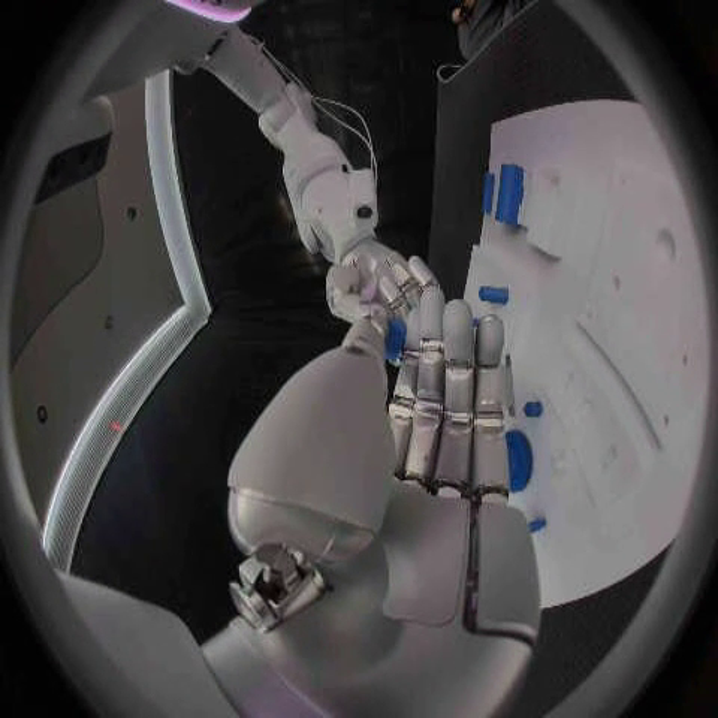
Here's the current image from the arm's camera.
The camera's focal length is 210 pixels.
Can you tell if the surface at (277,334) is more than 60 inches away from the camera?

No.

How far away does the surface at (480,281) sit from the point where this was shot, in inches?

10.8 inches.

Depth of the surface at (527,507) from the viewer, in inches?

6.2 inches.

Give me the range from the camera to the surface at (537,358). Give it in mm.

167 millimeters.

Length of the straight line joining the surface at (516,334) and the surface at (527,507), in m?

0.162 meters.

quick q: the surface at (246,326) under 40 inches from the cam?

No.

